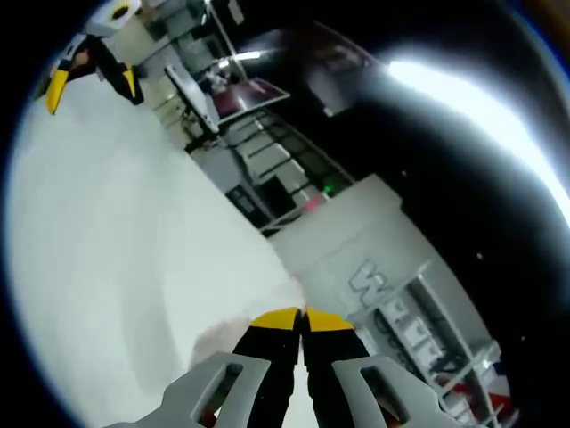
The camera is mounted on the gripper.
[request] For this image, determine the depth of the point at (223,67). In meters, please. A rough figure will do.
[reply] 3.7
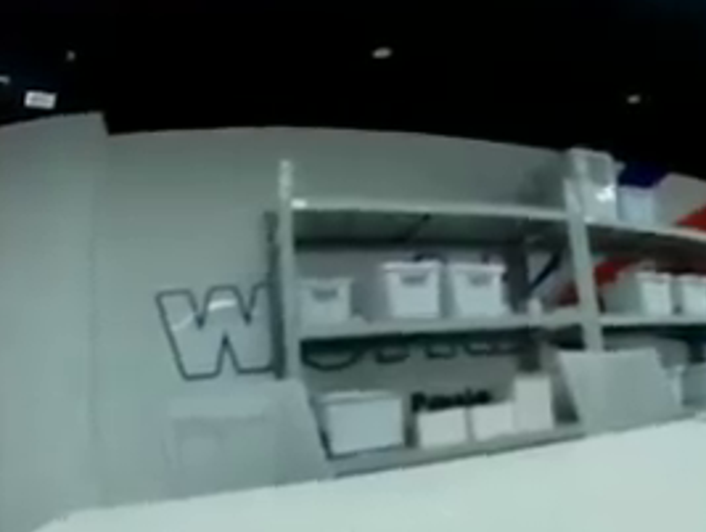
[request] For this image, determine the depth of the point at (535,276). In meters, please. A rough figure will do.
[reply] 3.5
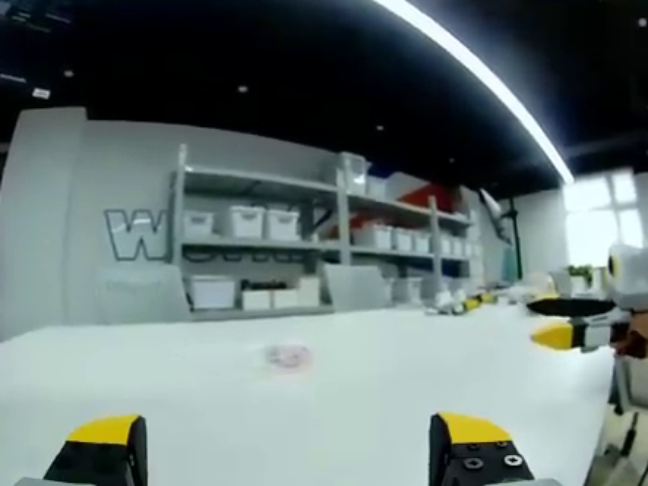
[request] For this image, determine the depth of the point at (240,199). In meters, please. A rough figure will do.
[reply] 3.1
